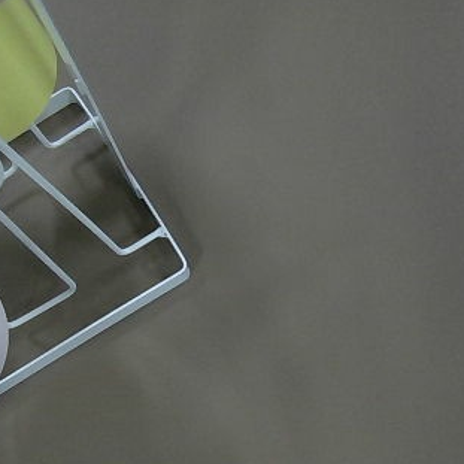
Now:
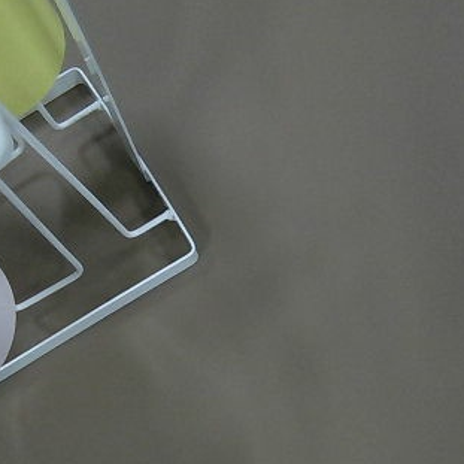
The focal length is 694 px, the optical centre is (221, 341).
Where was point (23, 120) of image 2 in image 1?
[14, 141]
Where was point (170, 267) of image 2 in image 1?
[163, 284]
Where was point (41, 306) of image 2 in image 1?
[34, 323]
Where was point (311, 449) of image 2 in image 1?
[302, 463]
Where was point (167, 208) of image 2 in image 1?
[159, 225]
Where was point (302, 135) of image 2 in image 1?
[292, 152]
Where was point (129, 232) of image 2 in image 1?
[121, 249]
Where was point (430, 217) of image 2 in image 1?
[418, 232]
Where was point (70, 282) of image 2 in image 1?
[64, 299]
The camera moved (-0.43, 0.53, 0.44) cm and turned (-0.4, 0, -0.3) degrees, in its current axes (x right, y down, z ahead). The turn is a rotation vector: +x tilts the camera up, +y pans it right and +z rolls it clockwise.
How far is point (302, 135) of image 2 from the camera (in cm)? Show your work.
Same point in image 1: (292, 152)
Lens distortion: small
Corrected for the turn = (292, 152) rotated by (0.4, 0, 0.3) degrees = (293, 147)
Disparity in y = 147 - 135 = 12 px
Pixels from centre = 147 - 341 = -194 px
Depth = (focal length × move down - pixels from centre × move ahead) / disparity = (694 × 0.53 - (-194) × 0.44) / 12 = (367.82 - (-85.36)) / 12 = 453.18 / 12 = 37.8 cm
